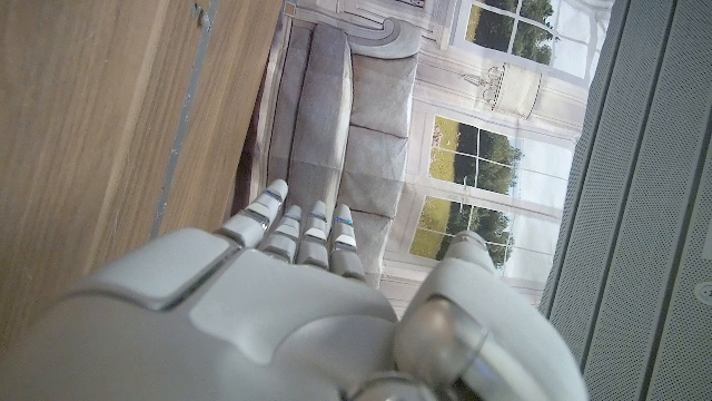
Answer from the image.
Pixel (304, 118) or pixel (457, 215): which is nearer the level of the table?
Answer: Pixel (304, 118).
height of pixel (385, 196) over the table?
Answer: 0.330 metres.
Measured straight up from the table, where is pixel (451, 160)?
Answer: 0.466 metres.
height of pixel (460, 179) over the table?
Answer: 0.497 metres.
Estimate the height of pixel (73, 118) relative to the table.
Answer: 0.000 metres.
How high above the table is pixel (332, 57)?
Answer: 0.129 metres.
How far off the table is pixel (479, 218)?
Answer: 0.572 metres.
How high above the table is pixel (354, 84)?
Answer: 0.194 metres.
